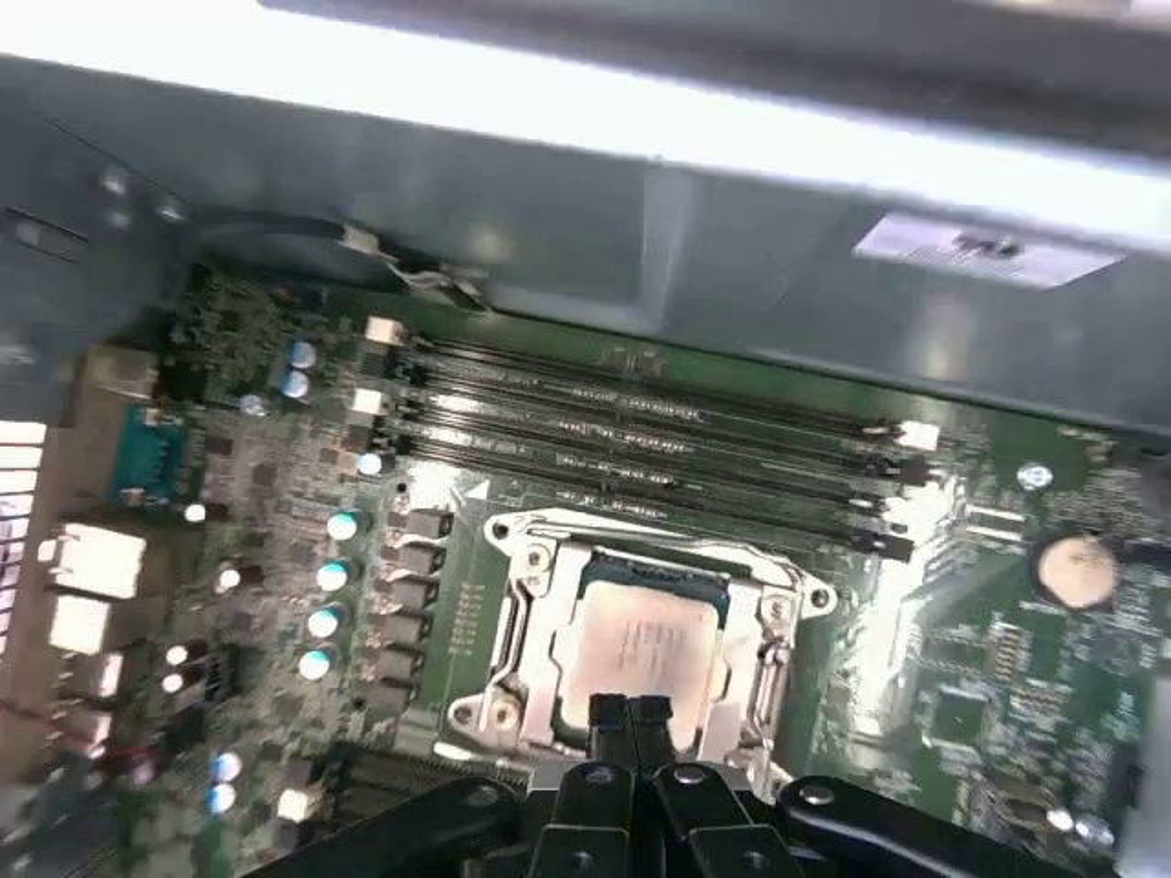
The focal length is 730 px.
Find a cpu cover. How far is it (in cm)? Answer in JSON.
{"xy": [524, 631], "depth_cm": 21.0}
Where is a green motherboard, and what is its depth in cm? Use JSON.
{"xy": [952, 694], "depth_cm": 20.6}
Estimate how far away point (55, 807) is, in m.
0.205
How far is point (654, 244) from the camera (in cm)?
12.9
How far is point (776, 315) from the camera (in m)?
0.160
